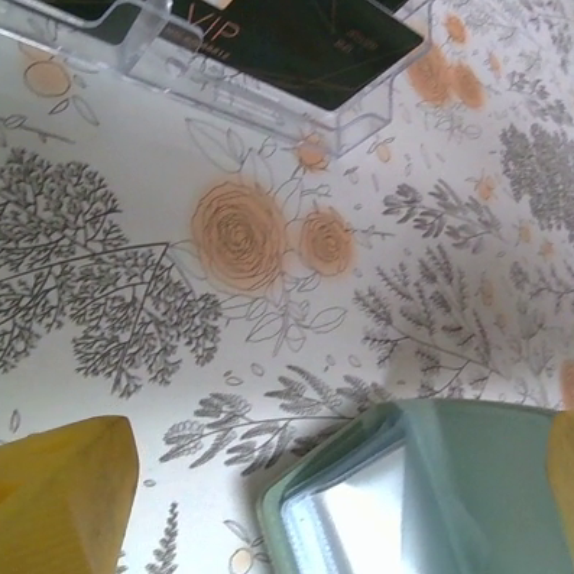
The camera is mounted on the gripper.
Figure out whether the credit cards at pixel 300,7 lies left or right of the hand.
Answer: Going by the photo, left.
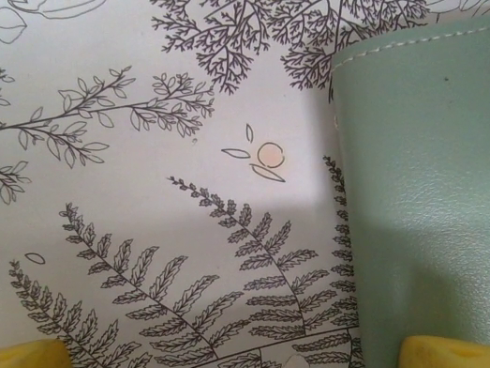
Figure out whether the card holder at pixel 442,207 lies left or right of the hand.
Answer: Going by the photo, right.
